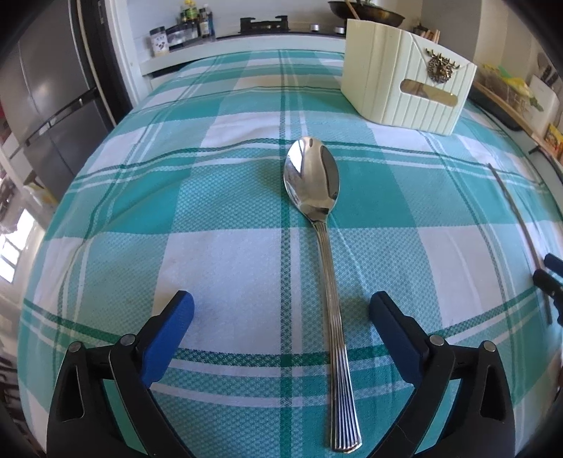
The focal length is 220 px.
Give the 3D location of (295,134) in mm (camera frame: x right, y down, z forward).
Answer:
(15, -95, 195)

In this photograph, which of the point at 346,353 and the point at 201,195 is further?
the point at 201,195

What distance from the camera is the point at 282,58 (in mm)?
406

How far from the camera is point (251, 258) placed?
0.411ft

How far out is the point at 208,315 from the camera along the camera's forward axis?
0.349 ft

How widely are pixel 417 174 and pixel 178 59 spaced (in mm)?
705

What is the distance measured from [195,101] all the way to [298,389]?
0.350 metres

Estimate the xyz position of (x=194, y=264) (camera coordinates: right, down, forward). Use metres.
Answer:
(-0.052, 0.019, 0.123)

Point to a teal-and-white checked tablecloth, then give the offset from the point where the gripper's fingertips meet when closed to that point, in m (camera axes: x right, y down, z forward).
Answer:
(225, 247), offset (-0.033, -0.026, -0.001)

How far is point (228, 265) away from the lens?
123mm

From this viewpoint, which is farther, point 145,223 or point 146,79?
point 146,79

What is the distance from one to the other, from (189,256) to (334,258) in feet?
0.289

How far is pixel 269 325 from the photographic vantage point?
0.104 m

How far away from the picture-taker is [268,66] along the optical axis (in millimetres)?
364

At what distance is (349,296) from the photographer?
11.1cm

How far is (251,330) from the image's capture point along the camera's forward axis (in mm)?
102

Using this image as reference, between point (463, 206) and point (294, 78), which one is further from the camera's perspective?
point (294, 78)

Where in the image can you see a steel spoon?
(317, 197)

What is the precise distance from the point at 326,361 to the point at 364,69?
276 millimetres
